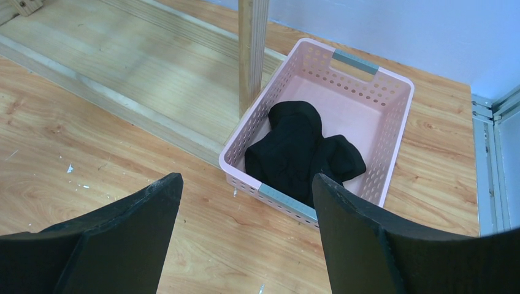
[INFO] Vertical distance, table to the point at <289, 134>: 7 cm
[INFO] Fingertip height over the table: 25 cm
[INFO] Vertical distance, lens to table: 39 cm
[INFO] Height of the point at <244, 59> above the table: 15 cm
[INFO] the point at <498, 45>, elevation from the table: 9 cm
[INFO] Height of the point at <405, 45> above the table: 4 cm
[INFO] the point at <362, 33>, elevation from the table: 4 cm
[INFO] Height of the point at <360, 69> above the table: 7 cm
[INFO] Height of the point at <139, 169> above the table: 0 cm
